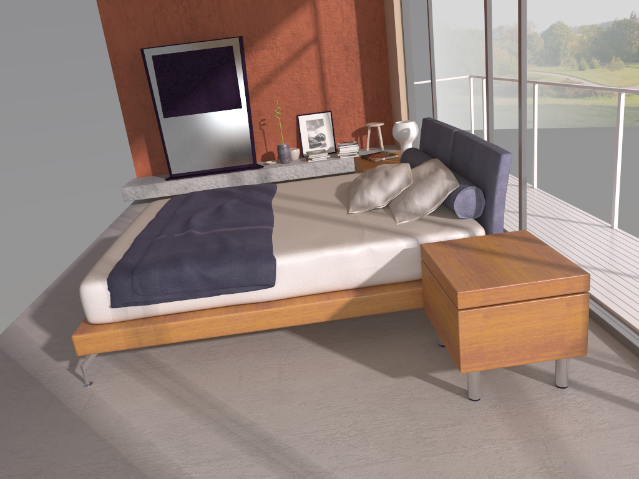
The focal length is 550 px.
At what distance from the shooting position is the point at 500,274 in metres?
2.38

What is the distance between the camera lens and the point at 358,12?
694 centimetres

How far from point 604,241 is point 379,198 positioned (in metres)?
1.67

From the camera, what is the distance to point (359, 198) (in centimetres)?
363

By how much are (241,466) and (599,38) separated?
22.1 metres

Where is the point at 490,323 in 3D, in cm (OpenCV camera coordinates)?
(72, 35, 232)

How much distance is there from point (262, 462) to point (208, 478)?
221 millimetres

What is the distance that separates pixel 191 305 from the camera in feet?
9.78

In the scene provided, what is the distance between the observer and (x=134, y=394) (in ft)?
9.43

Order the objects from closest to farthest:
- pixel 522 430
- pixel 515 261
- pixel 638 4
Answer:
pixel 522 430 → pixel 515 261 → pixel 638 4

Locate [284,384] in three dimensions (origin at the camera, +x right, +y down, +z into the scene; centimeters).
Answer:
(-18, 73, 280)

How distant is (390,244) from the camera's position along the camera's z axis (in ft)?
9.71

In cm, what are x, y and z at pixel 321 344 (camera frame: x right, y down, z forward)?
(1, 60, 313)

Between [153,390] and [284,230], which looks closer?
[153,390]

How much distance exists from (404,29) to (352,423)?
5254 mm

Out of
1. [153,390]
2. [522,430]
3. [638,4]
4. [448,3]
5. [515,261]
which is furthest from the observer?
[448,3]

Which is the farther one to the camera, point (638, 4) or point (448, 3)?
point (448, 3)

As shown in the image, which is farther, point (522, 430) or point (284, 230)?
point (284, 230)

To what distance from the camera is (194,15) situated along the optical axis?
6820 mm

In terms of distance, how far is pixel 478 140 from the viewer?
10.9ft

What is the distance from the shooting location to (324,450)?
2297mm

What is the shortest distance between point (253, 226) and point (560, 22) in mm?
21010

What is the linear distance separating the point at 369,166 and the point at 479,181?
5.76 feet
